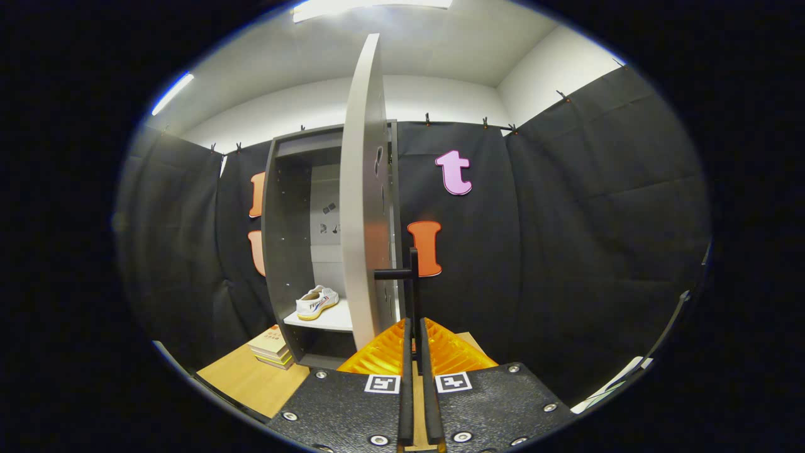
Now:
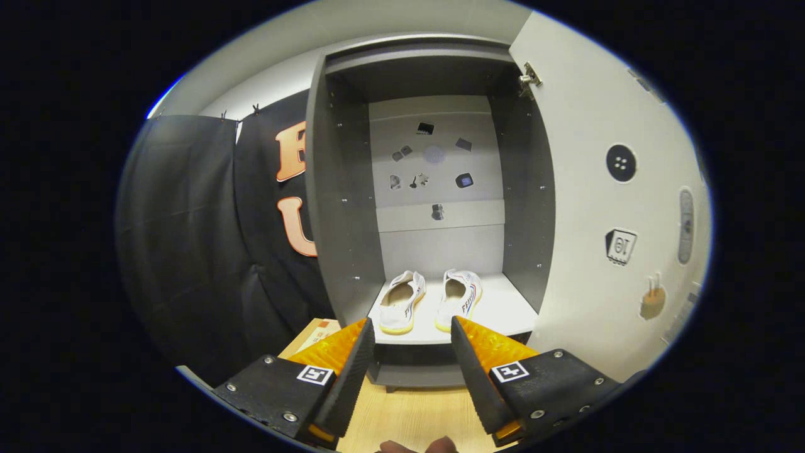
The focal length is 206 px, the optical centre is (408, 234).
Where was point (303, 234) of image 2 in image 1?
[263, 260]
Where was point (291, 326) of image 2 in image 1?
[250, 333]
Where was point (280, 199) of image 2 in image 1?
[250, 231]
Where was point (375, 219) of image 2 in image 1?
[308, 252]
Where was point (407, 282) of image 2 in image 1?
[318, 292]
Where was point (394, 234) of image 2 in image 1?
[322, 264]
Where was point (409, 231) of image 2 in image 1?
[331, 262]
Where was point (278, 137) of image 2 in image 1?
[253, 179]
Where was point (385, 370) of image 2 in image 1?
[307, 356]
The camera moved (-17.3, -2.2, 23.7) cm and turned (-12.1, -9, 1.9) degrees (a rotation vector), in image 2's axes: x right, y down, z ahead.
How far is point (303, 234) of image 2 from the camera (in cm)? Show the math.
Match in image 1: (263, 260)
Lens distortion: too large to triangulate
Estimated depth: about 70.9 cm
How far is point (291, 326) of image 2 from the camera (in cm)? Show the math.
Match in image 1: (250, 333)
Lens distortion: too large to triangulate
Estimated depth: about 79.0 cm
